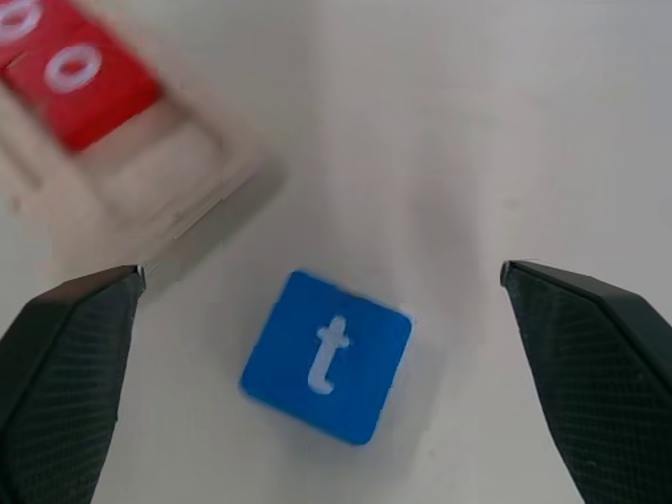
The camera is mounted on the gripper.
Question: What distance separates point (x=251, y=344) from the camera? Tell me briefly.
Answer: Point (x=251, y=344) sits 133 mm from the camera.

Question: what's the real distance point (x=647, y=343) to point (x=314, y=119)
Tell me briefly.
Answer: The estimated distance from point (x=314, y=119) to point (x=647, y=343) is 113 mm.

Question: Find the distance between point (x=647, y=343) and the camera. Tell me briefly.
Answer: By my estimate, point (x=647, y=343) is 70 mm from the camera.

Question: Could you estimate how far point (x=106, y=22) is from the camera? Tell me briefly.
Answer: The depth of point (x=106, y=22) is 153 mm.

Question: Depth reading at point (x=64, y=482)? Tell me briefly.
Answer: By my estimate, point (x=64, y=482) is 67 mm from the camera.

Question: Point (x=504, y=274) is how far from the camera? Tell me briefly.
Answer: The depth of point (x=504, y=274) is 109 mm.

Question: Give an estimate of the distance between point (x=566, y=455) and point (x=106, y=22). Tell me briefly.
Answer: The distance from point (x=566, y=455) to point (x=106, y=22) is 161 mm.

Question: Estimate how far point (x=251, y=344) lies from point (x=504, y=274) in the physical scene. Tell me briefly.
Answer: From point (x=504, y=274) to point (x=251, y=344) it is 63 mm.

